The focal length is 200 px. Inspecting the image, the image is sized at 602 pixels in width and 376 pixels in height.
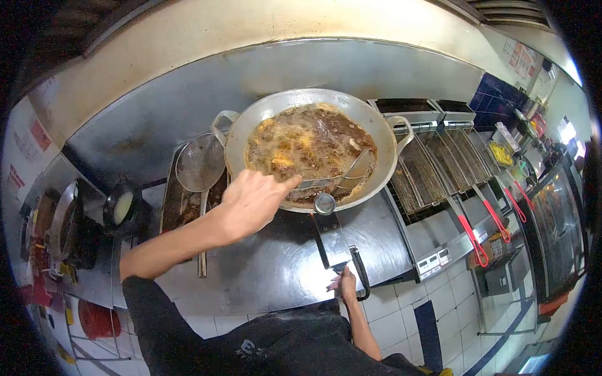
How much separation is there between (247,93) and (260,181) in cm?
61.2

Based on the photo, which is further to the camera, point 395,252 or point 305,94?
point 305,94

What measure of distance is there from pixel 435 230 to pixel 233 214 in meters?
0.916

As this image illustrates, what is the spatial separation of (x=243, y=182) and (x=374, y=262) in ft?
2.044

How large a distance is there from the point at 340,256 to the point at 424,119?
0.718 meters

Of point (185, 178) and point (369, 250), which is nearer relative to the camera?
point (369, 250)

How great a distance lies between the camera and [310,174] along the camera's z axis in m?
0.610

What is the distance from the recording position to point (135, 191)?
65.4 centimetres

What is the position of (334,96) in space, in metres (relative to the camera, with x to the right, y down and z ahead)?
(0.145, -0.393, 0.763)

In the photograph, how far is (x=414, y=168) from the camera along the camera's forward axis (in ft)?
2.705

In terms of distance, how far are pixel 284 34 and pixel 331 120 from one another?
39.8 centimetres

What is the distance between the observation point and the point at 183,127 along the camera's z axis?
730 millimetres

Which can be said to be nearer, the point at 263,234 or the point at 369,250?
the point at 369,250

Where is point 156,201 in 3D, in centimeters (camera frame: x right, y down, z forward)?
(-82.8, 7.9, 88.8)

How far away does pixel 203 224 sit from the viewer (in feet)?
0.750

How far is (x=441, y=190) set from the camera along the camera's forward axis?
76.5cm

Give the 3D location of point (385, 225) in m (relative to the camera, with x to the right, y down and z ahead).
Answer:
(0.355, 0.160, 0.763)

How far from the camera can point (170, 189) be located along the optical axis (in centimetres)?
78.4

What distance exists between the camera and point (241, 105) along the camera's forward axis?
753mm

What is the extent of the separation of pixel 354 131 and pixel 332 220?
34.4 centimetres

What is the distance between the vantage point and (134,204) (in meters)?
0.653
